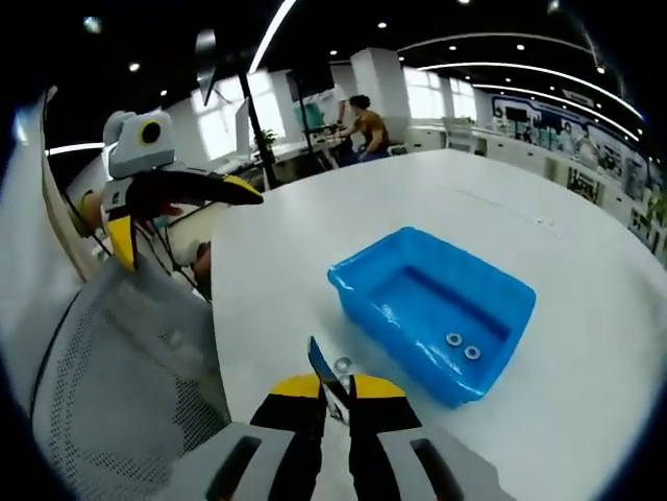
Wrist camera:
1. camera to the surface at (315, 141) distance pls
6.6 feet
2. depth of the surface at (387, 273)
0.8 feet
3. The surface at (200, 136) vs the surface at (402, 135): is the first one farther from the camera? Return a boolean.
True
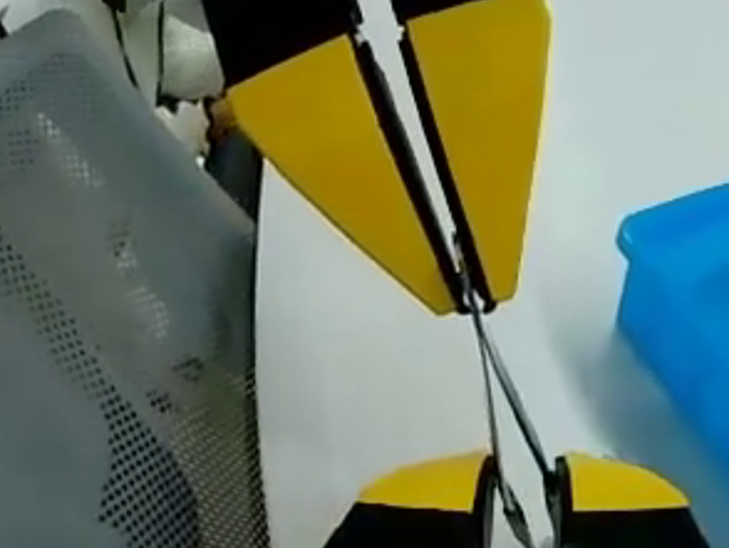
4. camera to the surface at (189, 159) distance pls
0.8 feet
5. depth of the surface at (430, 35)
0.2 feet
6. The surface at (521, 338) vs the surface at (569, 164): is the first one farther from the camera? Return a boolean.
False
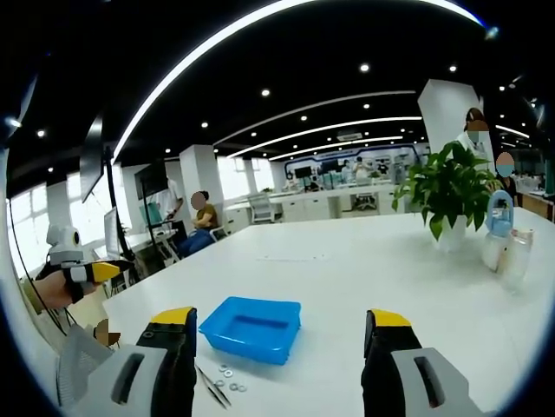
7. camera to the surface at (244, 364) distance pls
0.8 feet
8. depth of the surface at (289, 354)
0.8 feet
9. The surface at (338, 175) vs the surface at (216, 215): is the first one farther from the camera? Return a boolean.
True
